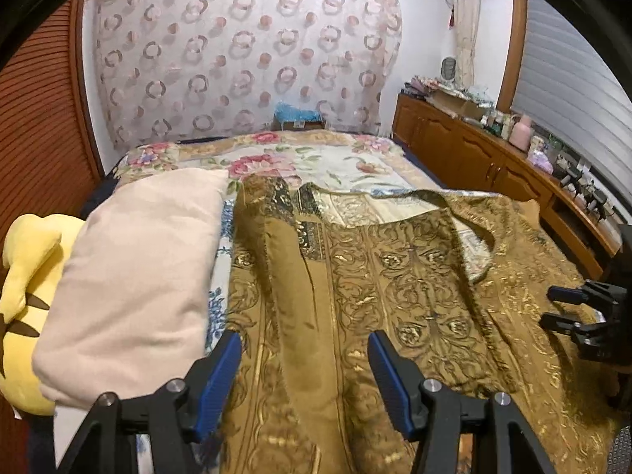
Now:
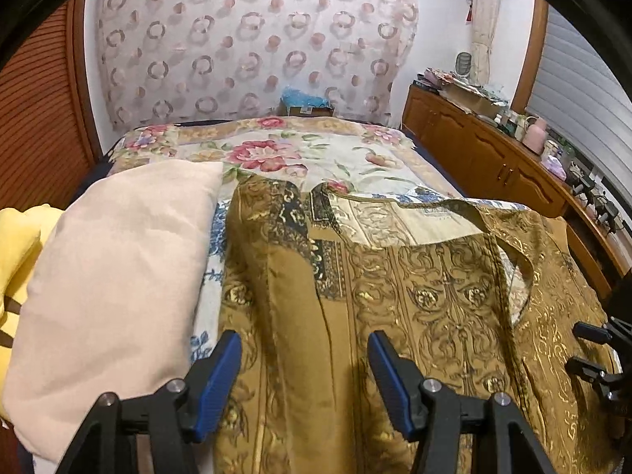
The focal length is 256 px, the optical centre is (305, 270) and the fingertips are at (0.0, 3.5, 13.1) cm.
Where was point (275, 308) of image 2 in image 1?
[270, 258]
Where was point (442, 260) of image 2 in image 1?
[405, 233]
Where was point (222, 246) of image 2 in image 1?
[231, 230]
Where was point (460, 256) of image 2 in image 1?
[421, 228]
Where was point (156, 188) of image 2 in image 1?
[175, 188]
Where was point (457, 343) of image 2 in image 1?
[420, 292]
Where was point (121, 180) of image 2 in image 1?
[142, 184]
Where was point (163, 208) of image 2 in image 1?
[184, 202]
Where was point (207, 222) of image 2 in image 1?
[219, 212]
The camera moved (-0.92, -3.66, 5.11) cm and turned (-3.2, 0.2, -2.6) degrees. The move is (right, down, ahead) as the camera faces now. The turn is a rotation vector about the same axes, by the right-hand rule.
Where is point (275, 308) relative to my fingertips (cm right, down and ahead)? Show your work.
In image 1: (270, 258)
Lens distortion: small
With the camera's turn undone = (270, 258) rotated by (3.2, -0.2, 2.6) degrees = (270, 242)
Shift in y = 242 − 308 = -66 px
Pixels from centre = 242 − 270 = -28 px
Depth = (focal length × move down − pixels from centre × move ahead) ÷ shift = (256 × (-3.66) − (-28) × 5.11) ÷ (-66) = (-936.96 − (-143.08)) ÷ (-66) = -793.88 ÷ (-66) = 12.0 cm
Right of the camera = (x − centre x) × depth ÷ focal length = (275 − 305) × 12.0 ÷ 256 = -1.4 cm
Down from the camera = (y − centre y) × depth ÷ focal length = (308 − 270) × 12.0 ÷ 256 = 1.8 cm
From the fingertips = (right, down, depth) − fingertips = (-1.4, 1.8, 12.0) − (0.0, 3.5, 13.1) = (-1.4, -1.7, -1.1) cm
Between the fingers? no
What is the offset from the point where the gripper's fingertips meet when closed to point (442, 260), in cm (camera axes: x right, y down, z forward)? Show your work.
In image 1: (405, 233)
Lens distortion: large, but it mostly cancels out here
With the camera's turn undone = (405, 233) rotated by (3.2, -0.2, 2.6) degrees = (407, 223)
Shift in y = 223 − 260 = -37 px
Pixels from centre = 223 − 270 = -47 px
Depth = (focal length × move down − pixels from centre × move ahead) ÷ shift = (256 × (-3.66) − (-47) × 5.11) ÷ (-37) = (-936.96 − (-240.17)) ÷ (-37) = -696.79 ÷ (-37) = 18.8 cm
Right of the camera ≈ 11.2 cm
Down from the camera ≈ -0.8 cm
From the fingertips = (right, down, depth) − fingertips = (11.2, -0.8, 18.8) − (0.0, 3.5, 13.1) = (11.2, -4.3, 5.7) cm
Between the fingers? no
